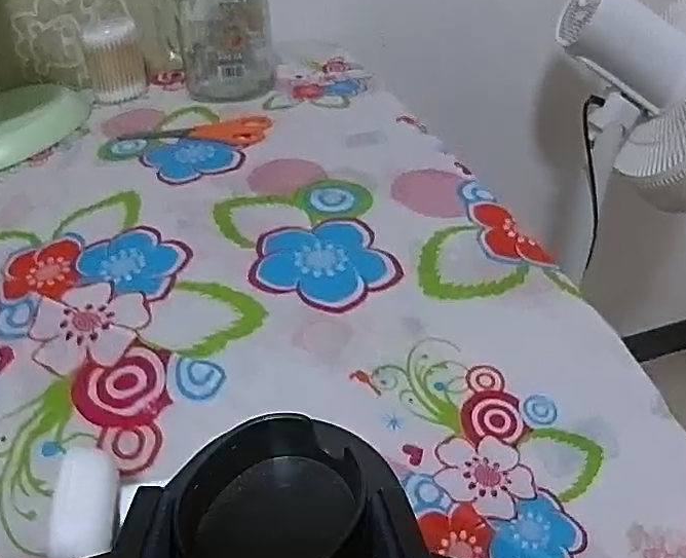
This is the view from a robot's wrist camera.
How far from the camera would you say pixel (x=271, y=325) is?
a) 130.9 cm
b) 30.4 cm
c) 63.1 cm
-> b
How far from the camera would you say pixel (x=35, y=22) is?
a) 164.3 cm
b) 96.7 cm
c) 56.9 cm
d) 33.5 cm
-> c
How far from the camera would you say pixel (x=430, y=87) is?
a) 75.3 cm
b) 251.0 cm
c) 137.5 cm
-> a
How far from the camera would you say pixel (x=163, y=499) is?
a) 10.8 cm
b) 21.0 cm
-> a
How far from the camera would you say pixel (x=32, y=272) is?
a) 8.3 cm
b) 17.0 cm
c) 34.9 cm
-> c
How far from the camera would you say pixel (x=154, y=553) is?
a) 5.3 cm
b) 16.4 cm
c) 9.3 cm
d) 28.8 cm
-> c
